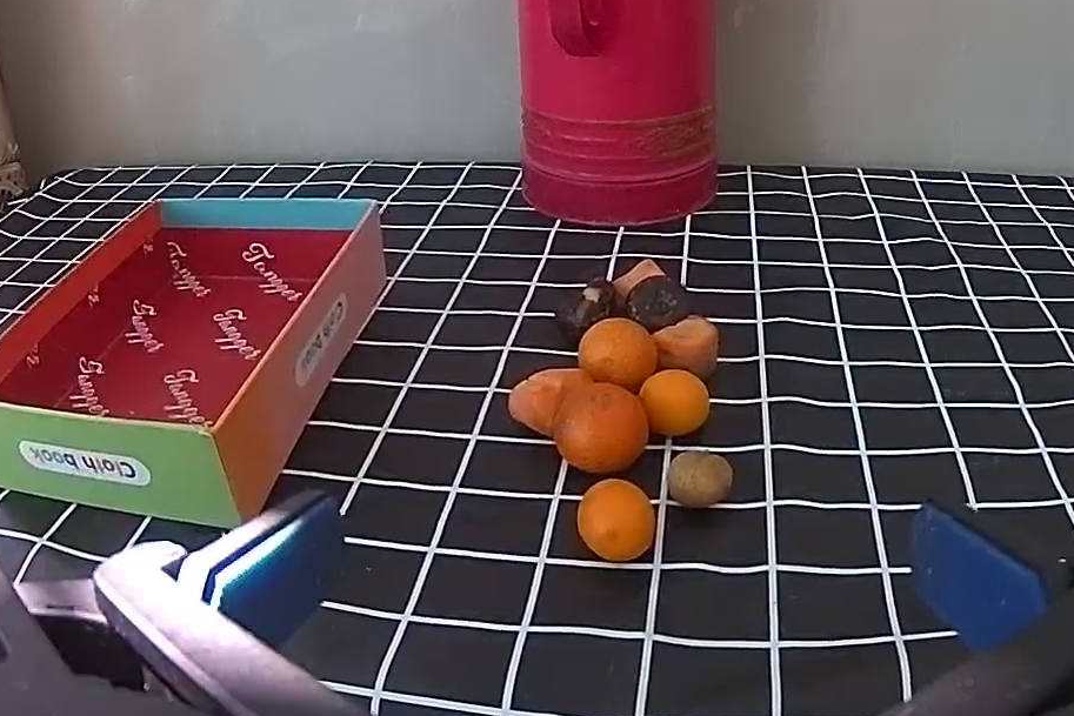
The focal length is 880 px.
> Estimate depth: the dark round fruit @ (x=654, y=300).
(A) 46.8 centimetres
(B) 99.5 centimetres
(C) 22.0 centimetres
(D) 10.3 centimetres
A
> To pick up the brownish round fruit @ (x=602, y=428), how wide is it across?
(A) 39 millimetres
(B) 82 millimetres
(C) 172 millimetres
A
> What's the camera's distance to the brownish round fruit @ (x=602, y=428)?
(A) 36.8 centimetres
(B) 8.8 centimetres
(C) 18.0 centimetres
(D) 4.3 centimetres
A
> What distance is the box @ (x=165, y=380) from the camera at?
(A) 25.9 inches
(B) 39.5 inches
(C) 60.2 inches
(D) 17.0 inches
D
